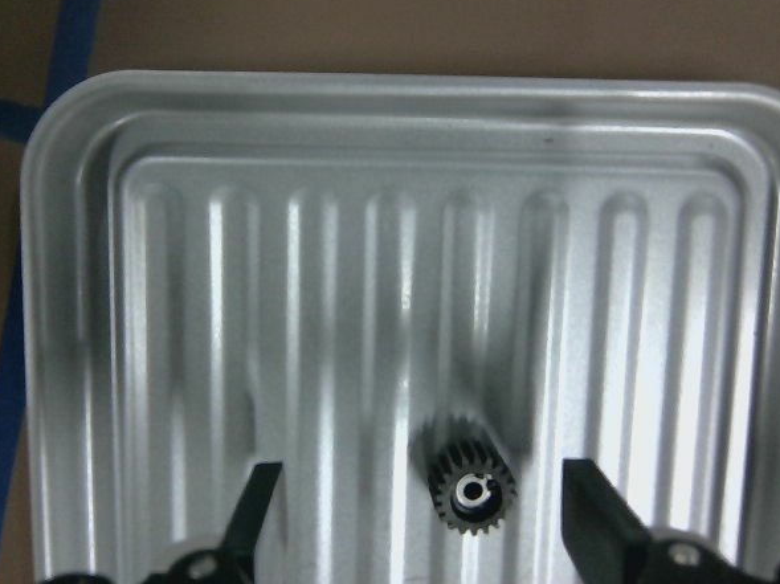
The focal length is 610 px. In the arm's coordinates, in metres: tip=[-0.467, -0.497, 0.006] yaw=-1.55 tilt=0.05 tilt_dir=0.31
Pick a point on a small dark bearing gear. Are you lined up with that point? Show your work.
Small dark bearing gear: pixel (472, 484)
Going straight down, the gripper lands at: (422, 489)
Gap right in the picture ≈ 0.013 m
Gap up in the picture ≈ 0.002 m
Picture right, in the arm's axes = (cos(yaw), sin(yaw)) = (cos(-1.55), sin(-1.55)) = (0.021, -1.000)
Picture up, in the arm's axes = (-sin(yaw), cos(yaw)) = (1.000, 0.021)
Move = gap right * picture right + gap up * picture up = 0.013 * (0.021, -1.000) + 0.002 * (1.000, 0.021) = (0.002, -0.013) m
Target = tip + move = (-0.467, -0.497) + (0.002, -0.013) = (-0.465, -0.510) m
Distance to move = sqrt(0.002^2 + (-0.013)^2) = 0.013 m
Lined up (within 0.02 m)? 0.013 < 0.02, so yes
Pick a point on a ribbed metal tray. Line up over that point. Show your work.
Ribbed metal tray: pixel (298, 269)
Going straight down, the gripper lands at: (422, 489)
Gap right in the picture ≈ -0.032 m
Gap up in the picture ≈ 0.059 m
Picture right, in the arm's axes = (cos(yaw), sin(yaw)) = (cos(-1.55), sin(-1.55)) = (0.021, -1.000)
Picture up, in the arm's axes = (-sin(yaw), cos(yaw)) = (1.000, 0.021)
Move = gap right * picture right + gap up * picture up = -0.032 * (0.021, -1.000) + 0.059 * (1.000, 0.021) = (0.058, 0.033) m
Target = tip + move = (-0.467, -0.497) + (0.058, 0.033) = (-0.409, -0.464) m
Distance to move = sqrt(0.058^2 + 0.033^2) = 0.067 m
Lined up before moving (within 0.02 m)? 0.067 >= 0.02, so no
